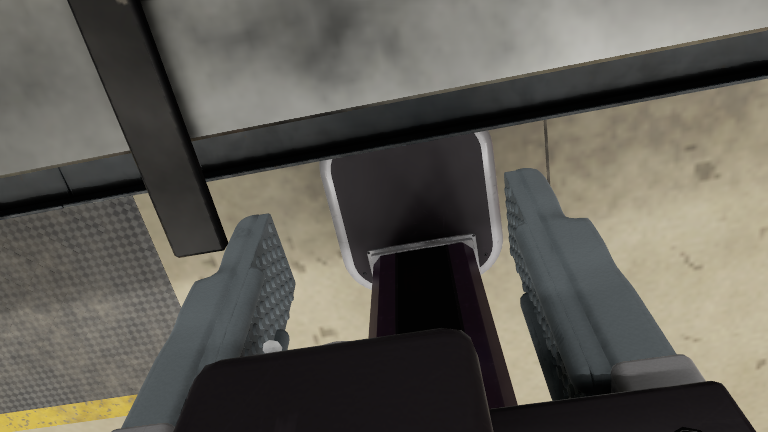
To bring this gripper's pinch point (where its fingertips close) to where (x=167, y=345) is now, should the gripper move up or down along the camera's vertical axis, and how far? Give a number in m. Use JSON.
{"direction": "down", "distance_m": 0.023}

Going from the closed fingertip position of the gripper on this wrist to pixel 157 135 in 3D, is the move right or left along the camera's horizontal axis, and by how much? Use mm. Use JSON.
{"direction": "left", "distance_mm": 114}

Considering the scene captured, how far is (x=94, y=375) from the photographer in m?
1.77

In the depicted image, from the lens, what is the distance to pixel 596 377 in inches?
3.30

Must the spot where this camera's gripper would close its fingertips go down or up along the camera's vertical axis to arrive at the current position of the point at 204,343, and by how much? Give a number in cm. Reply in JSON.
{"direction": "down", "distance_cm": 2.2}

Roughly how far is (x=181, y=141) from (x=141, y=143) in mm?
20

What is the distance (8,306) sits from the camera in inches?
65.05

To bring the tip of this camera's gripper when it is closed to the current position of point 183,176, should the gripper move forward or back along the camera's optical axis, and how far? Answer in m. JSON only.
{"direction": "forward", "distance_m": 0.103}

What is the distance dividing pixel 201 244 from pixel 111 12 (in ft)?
0.39

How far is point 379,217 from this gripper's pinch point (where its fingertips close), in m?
1.07

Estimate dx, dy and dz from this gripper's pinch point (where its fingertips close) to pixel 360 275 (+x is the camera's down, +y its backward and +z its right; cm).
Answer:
(14.6, -114.6, -6.2)

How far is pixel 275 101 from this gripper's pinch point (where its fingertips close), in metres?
0.12

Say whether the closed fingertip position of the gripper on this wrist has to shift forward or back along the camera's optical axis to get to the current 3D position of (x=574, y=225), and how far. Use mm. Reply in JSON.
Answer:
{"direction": "back", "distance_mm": 40}

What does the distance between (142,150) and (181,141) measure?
0.02 metres

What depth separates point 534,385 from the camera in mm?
1765

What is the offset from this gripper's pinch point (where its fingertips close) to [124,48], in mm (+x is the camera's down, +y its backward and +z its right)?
(-81, -77, -121)

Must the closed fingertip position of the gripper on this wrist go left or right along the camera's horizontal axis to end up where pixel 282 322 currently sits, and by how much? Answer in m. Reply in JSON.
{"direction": "left", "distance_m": 0.032}

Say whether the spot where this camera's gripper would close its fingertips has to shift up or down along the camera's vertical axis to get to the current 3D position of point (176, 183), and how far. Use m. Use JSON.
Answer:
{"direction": "up", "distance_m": 0.021}

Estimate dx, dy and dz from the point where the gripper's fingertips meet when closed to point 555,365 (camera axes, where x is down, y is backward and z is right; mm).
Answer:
(28, 44, 35)

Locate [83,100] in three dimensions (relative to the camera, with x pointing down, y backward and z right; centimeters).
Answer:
(-5.7, -25.4, -14.8)
